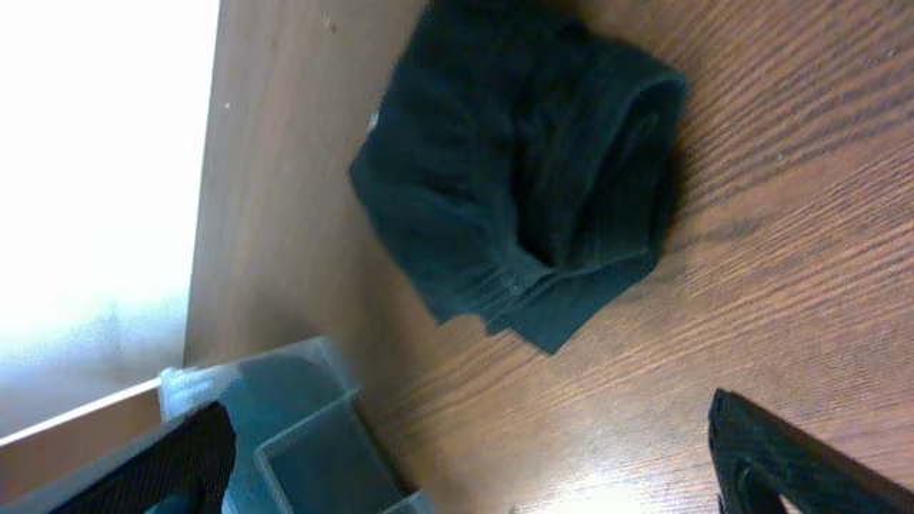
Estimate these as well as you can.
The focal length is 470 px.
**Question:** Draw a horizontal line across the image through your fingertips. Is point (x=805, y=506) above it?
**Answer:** no

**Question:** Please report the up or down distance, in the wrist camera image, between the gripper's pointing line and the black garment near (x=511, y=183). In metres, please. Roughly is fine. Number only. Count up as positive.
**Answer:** 0.02

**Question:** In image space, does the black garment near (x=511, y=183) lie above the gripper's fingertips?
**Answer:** yes

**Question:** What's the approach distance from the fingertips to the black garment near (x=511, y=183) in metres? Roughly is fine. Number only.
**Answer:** 0.11

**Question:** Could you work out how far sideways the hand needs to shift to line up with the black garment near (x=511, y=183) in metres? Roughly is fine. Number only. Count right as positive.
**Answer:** 0.02

